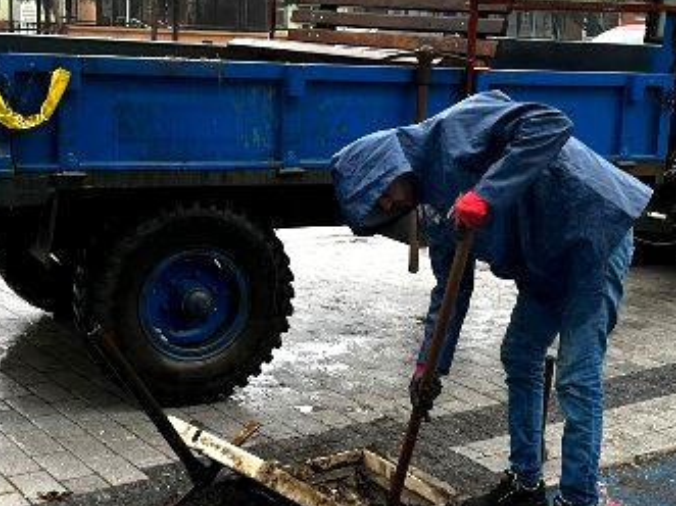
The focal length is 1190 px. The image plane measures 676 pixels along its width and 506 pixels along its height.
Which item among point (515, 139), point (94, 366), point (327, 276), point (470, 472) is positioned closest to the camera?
point (515, 139)

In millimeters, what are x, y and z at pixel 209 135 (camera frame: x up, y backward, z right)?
(525, -5314, -572)

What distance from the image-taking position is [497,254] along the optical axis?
4015 mm

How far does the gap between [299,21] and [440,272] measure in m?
3.70

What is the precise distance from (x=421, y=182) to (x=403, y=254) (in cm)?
531

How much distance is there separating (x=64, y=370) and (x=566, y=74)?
3006 millimetres

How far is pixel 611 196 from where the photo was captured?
3.98m

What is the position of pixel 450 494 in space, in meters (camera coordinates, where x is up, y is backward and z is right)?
(-0.92, -4.52, 0.43)

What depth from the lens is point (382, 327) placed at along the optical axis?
7010 mm

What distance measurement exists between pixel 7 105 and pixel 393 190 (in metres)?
1.82

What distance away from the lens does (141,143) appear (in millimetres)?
5164

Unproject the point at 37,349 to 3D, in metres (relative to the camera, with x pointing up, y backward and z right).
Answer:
(-0.50, -6.25, -1.56)

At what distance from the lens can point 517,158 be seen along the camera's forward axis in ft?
12.5

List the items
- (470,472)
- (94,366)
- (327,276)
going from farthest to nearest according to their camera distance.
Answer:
(327,276) > (94,366) > (470,472)

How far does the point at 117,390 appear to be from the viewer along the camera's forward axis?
5.67 meters

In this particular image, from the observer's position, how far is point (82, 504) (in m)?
4.36

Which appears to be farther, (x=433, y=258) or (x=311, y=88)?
(x=311, y=88)

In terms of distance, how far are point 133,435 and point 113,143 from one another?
1.25 meters

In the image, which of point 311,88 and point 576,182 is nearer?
point 576,182

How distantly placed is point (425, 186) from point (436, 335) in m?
0.53

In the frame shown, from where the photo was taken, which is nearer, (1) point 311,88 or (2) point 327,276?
(1) point 311,88

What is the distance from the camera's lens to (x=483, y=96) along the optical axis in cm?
406

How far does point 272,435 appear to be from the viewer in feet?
17.0
